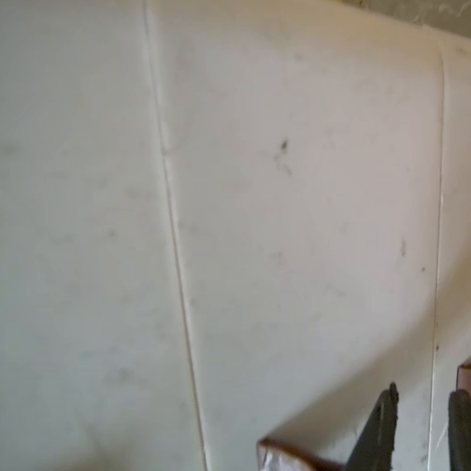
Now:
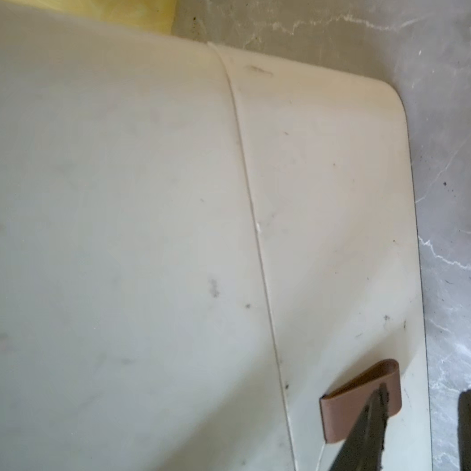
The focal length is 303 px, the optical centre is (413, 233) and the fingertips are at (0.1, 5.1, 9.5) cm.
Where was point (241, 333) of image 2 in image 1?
[414, 291]
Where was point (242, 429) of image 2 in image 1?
[400, 373]
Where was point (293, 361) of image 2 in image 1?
[445, 327]
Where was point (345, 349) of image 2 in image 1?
out of view
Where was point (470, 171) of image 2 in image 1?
out of view
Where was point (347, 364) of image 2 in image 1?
out of view
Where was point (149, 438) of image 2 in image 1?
[343, 357]
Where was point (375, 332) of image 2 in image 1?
out of view
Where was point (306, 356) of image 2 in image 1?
[455, 325]
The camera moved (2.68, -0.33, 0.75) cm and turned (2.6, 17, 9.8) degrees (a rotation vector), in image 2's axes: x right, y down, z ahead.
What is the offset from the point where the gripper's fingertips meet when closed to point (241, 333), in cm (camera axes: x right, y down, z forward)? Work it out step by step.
Match in image 1: (414, 291)
Lens distortion: small
Without the rotation = (414, 291) rotated by (-2.6, -17, -9.8) degrees = (333, 315)
Parallax in x = 333 - 241 = 92 px
Pixels from centre = 333 - 413 = -80 px
Depth = (focal length * move right - pixels from centre * move ahead) / parallax = (303 * 2.68 - (-80) * 0.75) / 92 = (812.04 - (-60)) / 92 = 872.04 / 92 = 9.5 cm
Right of the camera ≈ -5.4 cm
Down from the camera ≈ 2.9 cm
From the fingertips = (right, down, depth) - fingertips = (-5.4, 2.9, 9.5) - (0.1, 5.1, 9.5) = (-5.5, -2.2, 0.0) cm
Would closing now pinch that exact spot? no
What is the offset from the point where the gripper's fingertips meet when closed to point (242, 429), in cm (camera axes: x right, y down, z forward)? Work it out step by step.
Match in image 1: (400, 373)
Lens distortion: small
Without the rotation = (400, 373) rotated by (-2.6, -17, -9.8) degrees = (333, 405)
Parallax in x = 333 - 242 = 91 px
Pixels from centre = 333 - 413 = -80 px
Depth = (focal length * move right - pixels from centre * move ahead) / parallax = (303 * 2.68 - (-80) * 0.75) / 91 = (812.04 - (-60)) / 91 = 872.04 / 91 = 9.6 cm
Right of the camera ≈ -5.5 cm
Down from the camera ≈ 5.8 cm
From the fingertips = (right, down, depth) - fingertips = (-5.5, 5.8, 9.6) - (0.1, 5.1, 9.5) = (-5.6, 0.7, 0.1) cm
Would closing now pinch that exact spot? no
